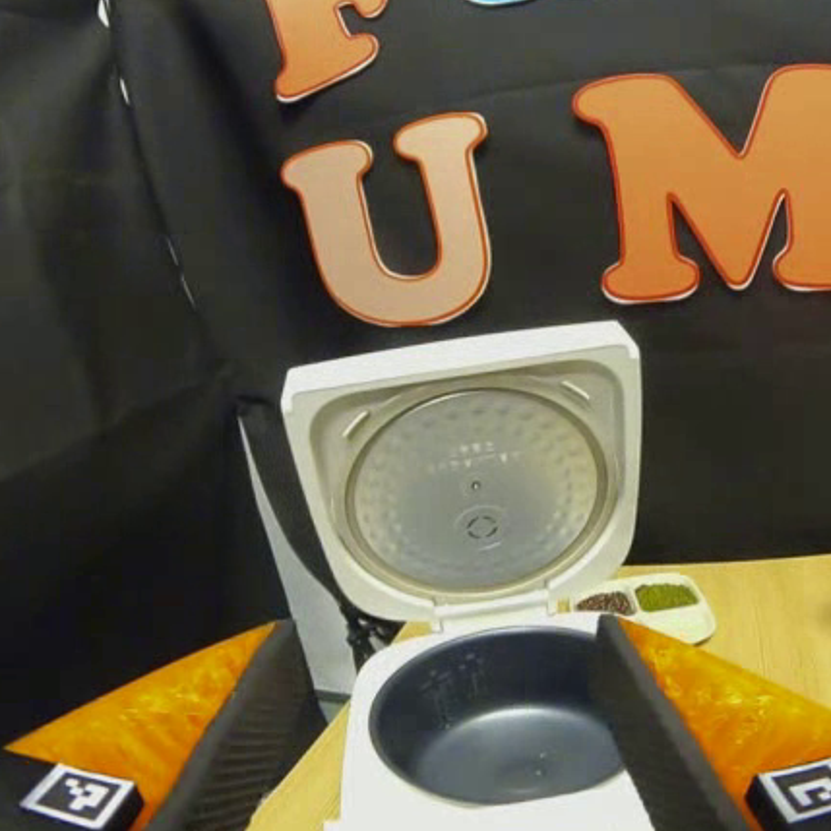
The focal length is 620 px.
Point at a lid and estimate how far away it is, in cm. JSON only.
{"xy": [461, 438], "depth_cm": 40.9}
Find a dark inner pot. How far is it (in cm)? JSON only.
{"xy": [487, 725], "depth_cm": 47.3}
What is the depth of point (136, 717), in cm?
9.1
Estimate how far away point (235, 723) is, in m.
0.09
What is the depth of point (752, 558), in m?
0.73
